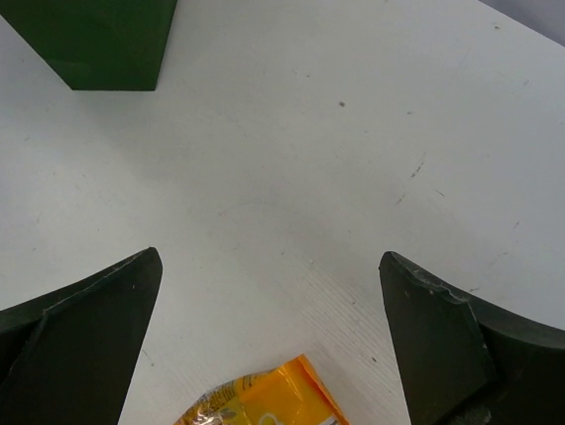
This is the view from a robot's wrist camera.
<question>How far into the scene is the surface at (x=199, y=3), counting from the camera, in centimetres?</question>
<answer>roughly 51.5 centimetres</answer>
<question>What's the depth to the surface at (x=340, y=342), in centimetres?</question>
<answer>roughly 34.6 centimetres</answer>
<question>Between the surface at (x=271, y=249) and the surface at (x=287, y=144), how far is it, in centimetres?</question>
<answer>roughly 11.9 centimetres</answer>
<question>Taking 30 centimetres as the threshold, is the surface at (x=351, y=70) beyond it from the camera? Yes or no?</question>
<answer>yes</answer>
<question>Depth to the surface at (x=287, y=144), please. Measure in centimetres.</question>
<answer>roughly 42.4 centimetres</answer>
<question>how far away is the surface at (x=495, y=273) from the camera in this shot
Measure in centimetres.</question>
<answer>roughly 35.2 centimetres</answer>
